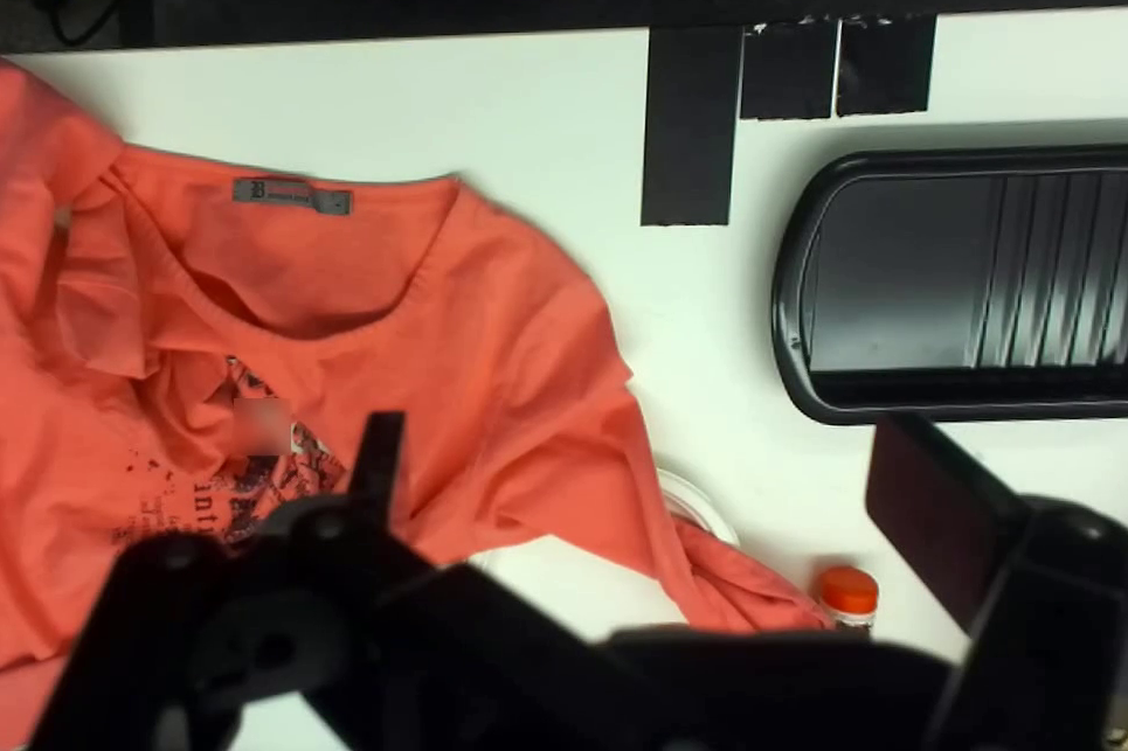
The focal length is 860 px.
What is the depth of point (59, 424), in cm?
51.8
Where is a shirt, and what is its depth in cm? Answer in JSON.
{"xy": [477, 284], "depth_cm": 48.9}
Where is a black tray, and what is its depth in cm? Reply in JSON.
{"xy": [796, 296], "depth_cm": 46.8}
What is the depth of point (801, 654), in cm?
9.4
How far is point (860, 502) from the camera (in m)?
0.533
